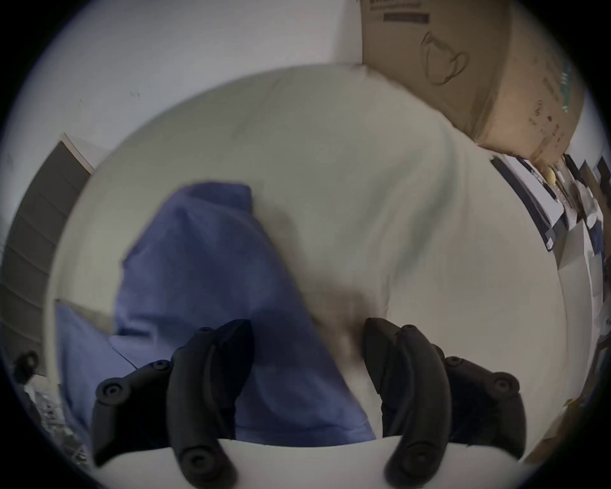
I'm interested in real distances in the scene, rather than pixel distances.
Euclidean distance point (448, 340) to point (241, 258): 157mm
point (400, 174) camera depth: 149mm
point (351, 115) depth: 209mm
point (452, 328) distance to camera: 90mm
